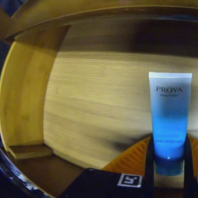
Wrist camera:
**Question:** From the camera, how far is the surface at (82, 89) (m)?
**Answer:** 0.216 m

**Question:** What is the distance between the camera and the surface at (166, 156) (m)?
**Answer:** 0.112 m

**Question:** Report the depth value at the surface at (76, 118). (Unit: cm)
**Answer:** 21.7 cm

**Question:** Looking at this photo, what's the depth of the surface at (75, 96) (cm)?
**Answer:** 22.4 cm

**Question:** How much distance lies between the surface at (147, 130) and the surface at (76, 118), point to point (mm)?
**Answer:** 110 mm

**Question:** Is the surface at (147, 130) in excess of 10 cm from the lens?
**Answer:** yes

